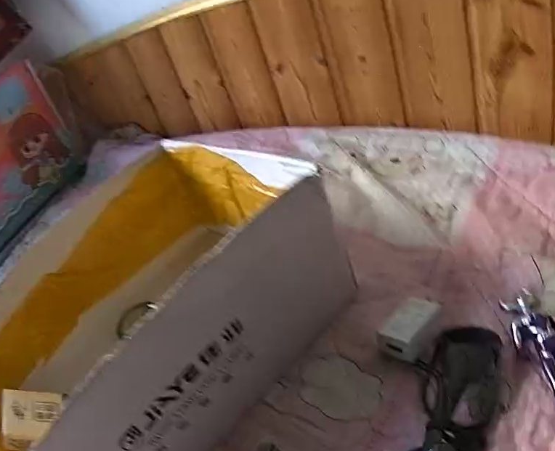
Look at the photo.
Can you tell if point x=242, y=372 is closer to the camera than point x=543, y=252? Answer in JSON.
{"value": true}

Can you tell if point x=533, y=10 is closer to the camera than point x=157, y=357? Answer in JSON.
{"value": false}

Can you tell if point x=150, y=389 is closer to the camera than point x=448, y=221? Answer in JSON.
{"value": true}

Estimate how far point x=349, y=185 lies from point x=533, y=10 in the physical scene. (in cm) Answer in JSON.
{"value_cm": 27.2}

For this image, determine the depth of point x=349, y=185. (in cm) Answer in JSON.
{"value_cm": 48.1}

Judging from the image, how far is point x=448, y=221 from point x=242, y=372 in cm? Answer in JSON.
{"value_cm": 23.6}

